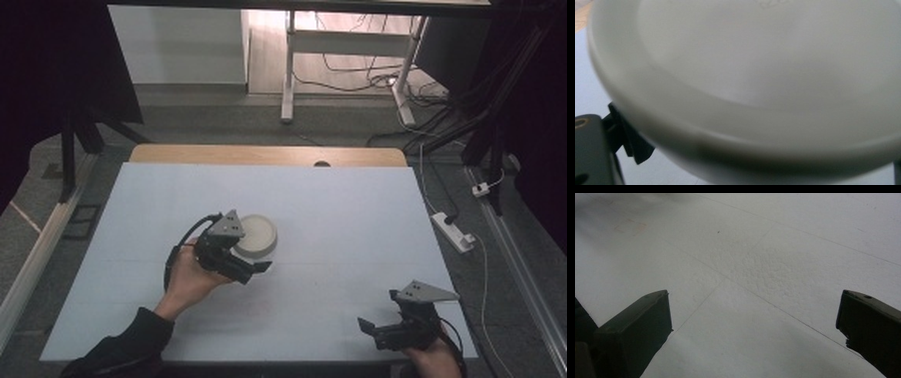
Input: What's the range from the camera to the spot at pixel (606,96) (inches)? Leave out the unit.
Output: 8.2
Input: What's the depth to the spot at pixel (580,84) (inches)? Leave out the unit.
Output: 8.6
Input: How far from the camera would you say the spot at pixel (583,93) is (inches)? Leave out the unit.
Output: 8.3
